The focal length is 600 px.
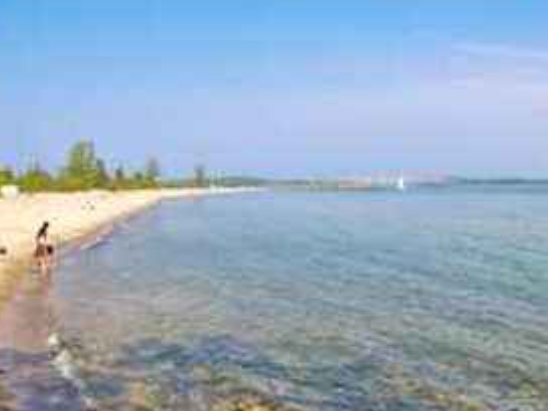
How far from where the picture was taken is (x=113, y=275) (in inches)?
1126

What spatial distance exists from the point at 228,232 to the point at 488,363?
42.8 m

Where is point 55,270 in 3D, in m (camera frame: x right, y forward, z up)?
(-10.47, 28.82, -3.26)

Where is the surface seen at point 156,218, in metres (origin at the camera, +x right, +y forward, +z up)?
(-15.17, 77.94, -2.02)

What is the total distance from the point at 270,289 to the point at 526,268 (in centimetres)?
1502

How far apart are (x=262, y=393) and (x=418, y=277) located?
1871 centimetres

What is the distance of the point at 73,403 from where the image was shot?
11171 millimetres

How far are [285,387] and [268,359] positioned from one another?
2244 millimetres

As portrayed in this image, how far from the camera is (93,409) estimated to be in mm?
10937

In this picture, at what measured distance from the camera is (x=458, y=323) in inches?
765

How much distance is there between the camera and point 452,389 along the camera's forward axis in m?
12.9

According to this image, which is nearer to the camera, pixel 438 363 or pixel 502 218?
pixel 438 363

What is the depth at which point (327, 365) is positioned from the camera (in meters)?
14.6

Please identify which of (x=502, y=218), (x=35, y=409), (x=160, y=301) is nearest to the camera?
(x=35, y=409)

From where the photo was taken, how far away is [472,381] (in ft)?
44.3

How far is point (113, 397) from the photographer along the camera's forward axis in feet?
38.7

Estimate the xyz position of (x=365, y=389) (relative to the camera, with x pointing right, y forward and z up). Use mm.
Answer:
(2024, 12920, -4088)

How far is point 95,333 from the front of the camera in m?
17.1

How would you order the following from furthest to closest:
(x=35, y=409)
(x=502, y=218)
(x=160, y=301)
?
1. (x=502, y=218)
2. (x=160, y=301)
3. (x=35, y=409)

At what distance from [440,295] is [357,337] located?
26.9 ft

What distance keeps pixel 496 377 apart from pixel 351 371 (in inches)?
133

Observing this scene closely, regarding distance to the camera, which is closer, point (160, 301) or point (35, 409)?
point (35, 409)
